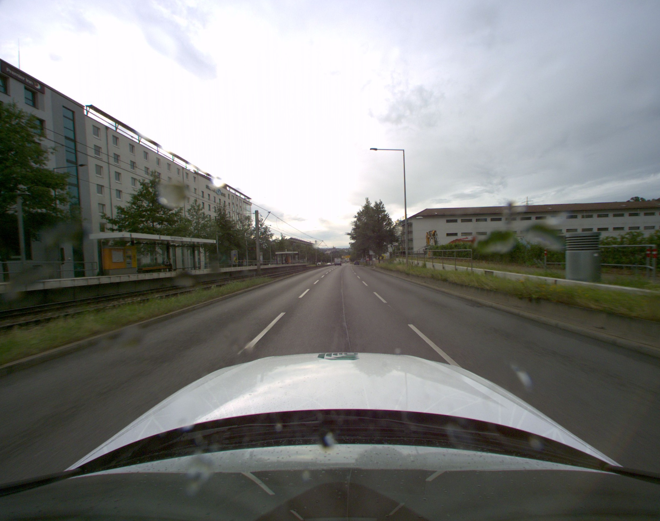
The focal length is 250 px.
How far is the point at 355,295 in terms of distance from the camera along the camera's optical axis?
11.1m

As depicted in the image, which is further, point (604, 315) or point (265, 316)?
point (265, 316)

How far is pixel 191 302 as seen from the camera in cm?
854

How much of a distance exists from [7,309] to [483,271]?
21.3 m

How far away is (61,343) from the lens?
4.43 m

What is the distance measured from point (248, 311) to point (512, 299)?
829 cm

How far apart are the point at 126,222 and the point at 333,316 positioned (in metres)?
41.4

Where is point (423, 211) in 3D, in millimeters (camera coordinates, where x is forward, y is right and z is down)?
(63277, 22794, -12006)

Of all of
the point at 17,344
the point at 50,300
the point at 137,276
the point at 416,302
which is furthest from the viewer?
the point at 137,276

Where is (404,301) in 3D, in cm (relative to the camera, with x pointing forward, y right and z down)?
(929, 263, 159)

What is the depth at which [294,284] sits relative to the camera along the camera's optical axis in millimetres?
16519

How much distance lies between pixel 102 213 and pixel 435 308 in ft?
153

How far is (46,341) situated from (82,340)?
1.64ft

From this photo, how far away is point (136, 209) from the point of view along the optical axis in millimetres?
33514

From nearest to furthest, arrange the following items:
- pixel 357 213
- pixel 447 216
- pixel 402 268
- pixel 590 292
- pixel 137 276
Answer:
1. pixel 590 292
2. pixel 137 276
3. pixel 402 268
4. pixel 447 216
5. pixel 357 213

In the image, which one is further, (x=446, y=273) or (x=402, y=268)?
(x=402, y=268)

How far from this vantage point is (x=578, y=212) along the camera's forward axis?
60.1 meters

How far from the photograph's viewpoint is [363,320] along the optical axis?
20.9 ft

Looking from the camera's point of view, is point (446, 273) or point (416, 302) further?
point (446, 273)

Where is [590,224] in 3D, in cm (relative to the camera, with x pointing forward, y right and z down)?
(6015, 6244, -830)

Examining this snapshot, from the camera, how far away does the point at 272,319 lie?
673 cm

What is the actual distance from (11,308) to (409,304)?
16.4 m

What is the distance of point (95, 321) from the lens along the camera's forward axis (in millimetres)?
6078
